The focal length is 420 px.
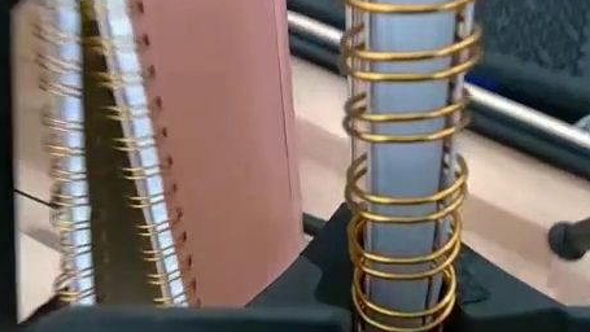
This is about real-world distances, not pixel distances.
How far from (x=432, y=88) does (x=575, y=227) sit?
0.317 metres

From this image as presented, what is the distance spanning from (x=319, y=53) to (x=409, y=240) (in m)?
0.318

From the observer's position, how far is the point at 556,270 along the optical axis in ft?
0.992

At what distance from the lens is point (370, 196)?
6.1 cm

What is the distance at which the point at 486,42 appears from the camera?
549mm

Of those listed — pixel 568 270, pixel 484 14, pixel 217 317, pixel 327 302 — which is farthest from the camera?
pixel 484 14

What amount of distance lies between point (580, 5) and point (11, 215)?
2.304ft

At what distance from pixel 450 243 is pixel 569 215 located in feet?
1.053

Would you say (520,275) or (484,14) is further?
(484,14)

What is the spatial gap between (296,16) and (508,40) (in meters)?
0.346

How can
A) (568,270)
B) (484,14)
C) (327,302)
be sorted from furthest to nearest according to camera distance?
(484,14)
(568,270)
(327,302)

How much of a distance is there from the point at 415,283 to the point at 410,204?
0.013 m

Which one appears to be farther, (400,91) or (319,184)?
(319,184)

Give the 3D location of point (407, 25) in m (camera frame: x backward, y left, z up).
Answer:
(-0.052, -0.014, 0.018)

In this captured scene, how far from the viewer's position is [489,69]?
0.211 m

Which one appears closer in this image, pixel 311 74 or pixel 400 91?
pixel 400 91

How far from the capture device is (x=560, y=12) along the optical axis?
1.836 ft

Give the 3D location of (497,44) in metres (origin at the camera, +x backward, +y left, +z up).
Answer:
(-0.546, -0.278, 0.166)

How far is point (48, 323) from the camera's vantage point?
3.7 centimetres

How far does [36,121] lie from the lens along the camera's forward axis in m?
0.365

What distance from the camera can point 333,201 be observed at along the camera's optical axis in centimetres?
32.9

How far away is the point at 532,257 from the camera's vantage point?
307mm

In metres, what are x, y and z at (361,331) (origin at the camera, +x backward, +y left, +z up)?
(-0.066, -0.010, -0.026)
